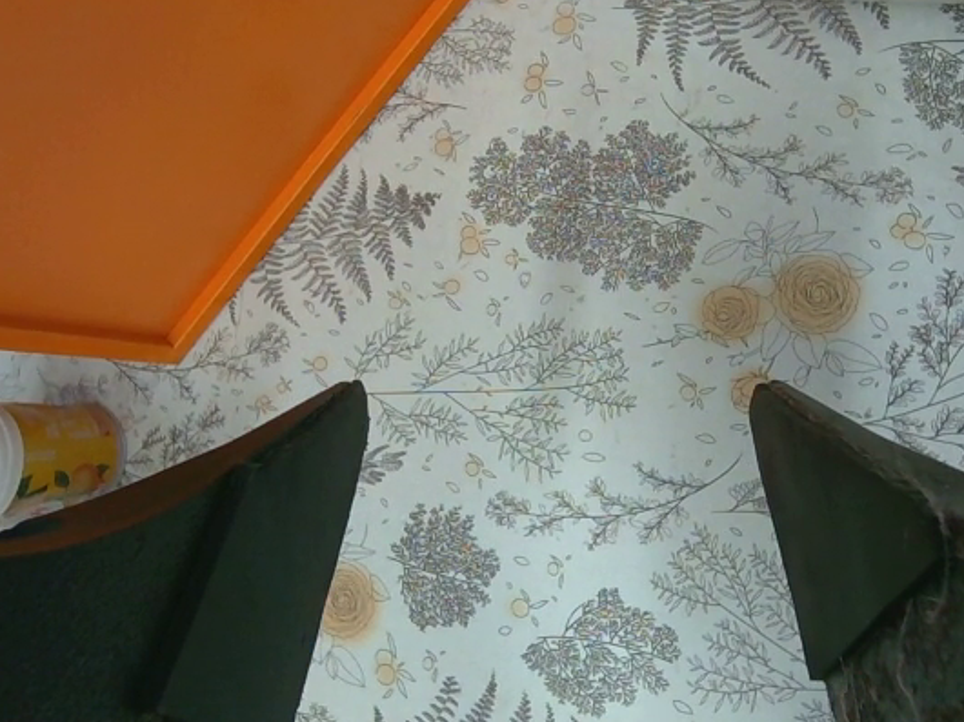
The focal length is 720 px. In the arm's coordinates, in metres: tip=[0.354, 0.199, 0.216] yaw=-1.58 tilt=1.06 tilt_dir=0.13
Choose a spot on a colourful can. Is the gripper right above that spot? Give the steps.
Colourful can: pixel (40, 455)
Where the gripper would land: (671, 413)
Offset right in the picture ≈ -0.323 m
Offset up in the picture ≈ -0.021 m
Picture right, in the arm's axes = (cos(yaw), sin(yaw)) = (cos(-1.58), sin(-1.58)) = (-0.009, -1.000)
Picture up, in the arm's axes = (-sin(yaw), cos(yaw)) = (1.000, -0.009)
Move = offset right × picture right + offset up × picture up = -0.323 × (-0.009, -1.000) + (-0.021) × (1.000, -0.009) = (-0.018, 0.323) m
New position = tip + move = (0.354, 0.199) + (-0.018, 0.323) = (0.336, 0.522) m
Length of the move = √((-0.018)² + 0.323²) = 0.324 m
Lined up (within 0.02 m)? 0.324 ≥ 0.02, so no
